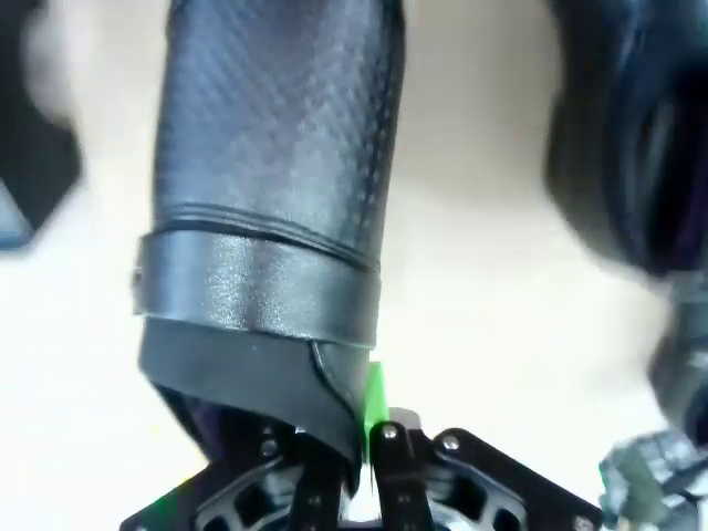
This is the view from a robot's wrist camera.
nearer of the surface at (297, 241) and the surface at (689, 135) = The surface at (297, 241)
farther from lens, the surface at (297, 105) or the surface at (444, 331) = The surface at (444, 331)
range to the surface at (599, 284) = 10.1 inches
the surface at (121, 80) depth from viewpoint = 7.1 inches
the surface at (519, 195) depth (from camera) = 8.6 inches
